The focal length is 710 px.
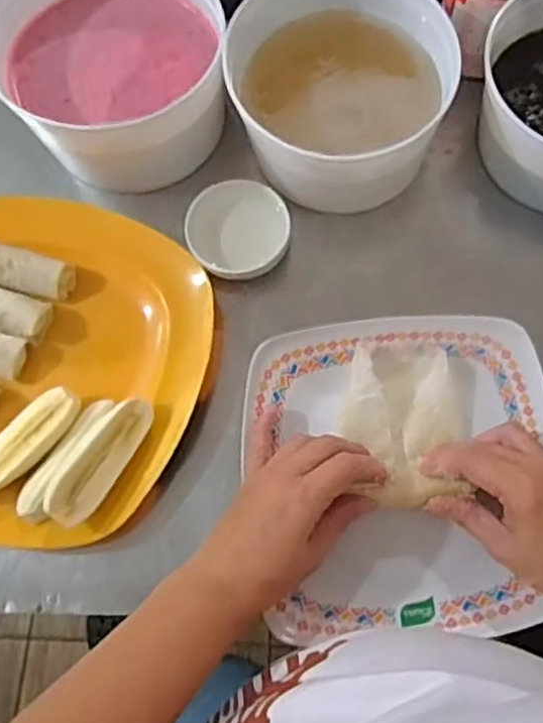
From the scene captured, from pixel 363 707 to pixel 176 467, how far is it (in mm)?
247

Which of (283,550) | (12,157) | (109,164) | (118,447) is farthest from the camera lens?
(12,157)

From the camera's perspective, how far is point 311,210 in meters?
0.568

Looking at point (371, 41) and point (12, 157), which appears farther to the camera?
point (12, 157)

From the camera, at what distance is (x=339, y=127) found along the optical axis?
52.2 cm

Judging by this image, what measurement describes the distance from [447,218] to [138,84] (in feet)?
0.881

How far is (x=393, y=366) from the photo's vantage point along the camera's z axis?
536mm

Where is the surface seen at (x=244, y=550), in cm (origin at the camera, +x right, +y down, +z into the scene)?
(-1.4, 11.2, 44.6)

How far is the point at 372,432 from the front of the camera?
50.5 centimetres

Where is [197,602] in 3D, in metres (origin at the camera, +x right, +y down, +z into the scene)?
(-0.040, 0.135, 0.425)

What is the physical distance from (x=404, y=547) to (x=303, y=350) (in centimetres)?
15.8

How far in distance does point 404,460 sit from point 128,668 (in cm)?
22.2

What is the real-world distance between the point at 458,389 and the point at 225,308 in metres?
0.193

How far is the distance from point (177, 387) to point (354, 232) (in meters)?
0.191

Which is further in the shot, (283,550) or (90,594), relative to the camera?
(90,594)

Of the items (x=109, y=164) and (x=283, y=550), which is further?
(x=109, y=164)

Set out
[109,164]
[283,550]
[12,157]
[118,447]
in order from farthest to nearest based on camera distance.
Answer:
[12,157], [109,164], [118,447], [283,550]

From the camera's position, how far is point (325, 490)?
450 millimetres

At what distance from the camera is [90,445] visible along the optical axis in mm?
501

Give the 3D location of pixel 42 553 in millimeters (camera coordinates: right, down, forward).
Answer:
(-152, 128, 521)

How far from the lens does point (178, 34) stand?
1.827 feet

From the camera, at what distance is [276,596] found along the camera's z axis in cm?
44.5

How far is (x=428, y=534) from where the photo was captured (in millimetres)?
504
